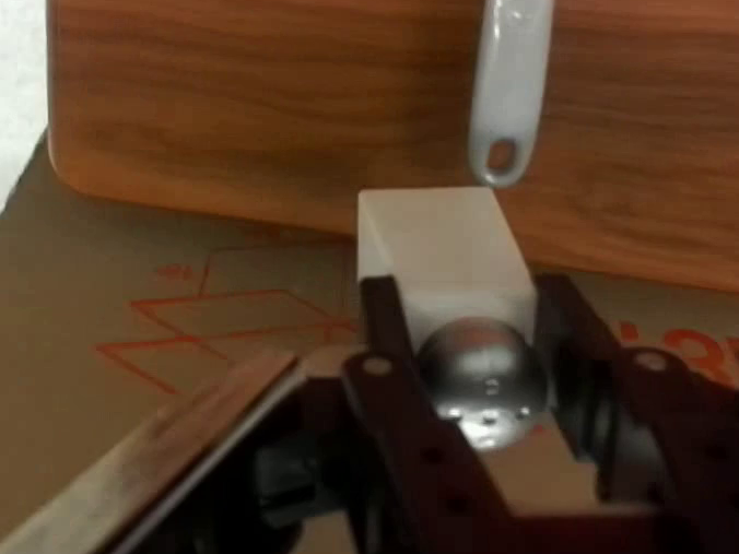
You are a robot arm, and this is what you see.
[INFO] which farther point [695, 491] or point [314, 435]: point [314, 435]
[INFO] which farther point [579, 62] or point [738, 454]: point [579, 62]
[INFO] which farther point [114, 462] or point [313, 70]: point [313, 70]
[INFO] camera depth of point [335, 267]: 31.5cm
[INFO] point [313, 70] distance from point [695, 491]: 19.2cm
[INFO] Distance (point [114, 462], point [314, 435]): 2.9cm
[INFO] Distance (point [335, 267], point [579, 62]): 11.9cm
